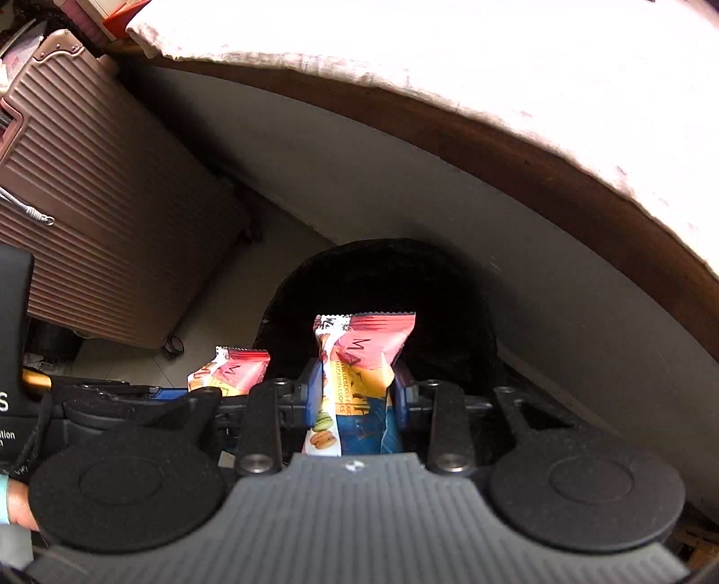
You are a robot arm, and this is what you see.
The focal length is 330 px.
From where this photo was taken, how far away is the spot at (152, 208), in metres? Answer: The spot at (152, 208) sits about 0.581 metres away.
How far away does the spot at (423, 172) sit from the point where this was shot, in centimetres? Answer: It's 26.0 centimetres away.
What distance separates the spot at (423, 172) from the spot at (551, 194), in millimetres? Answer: The distance is about 145 millimetres.
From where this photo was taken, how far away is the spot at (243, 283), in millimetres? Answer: It's 871 millimetres away.
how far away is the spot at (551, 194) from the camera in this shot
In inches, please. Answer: 5.0 inches or so.
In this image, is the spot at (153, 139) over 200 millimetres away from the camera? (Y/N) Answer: Y.
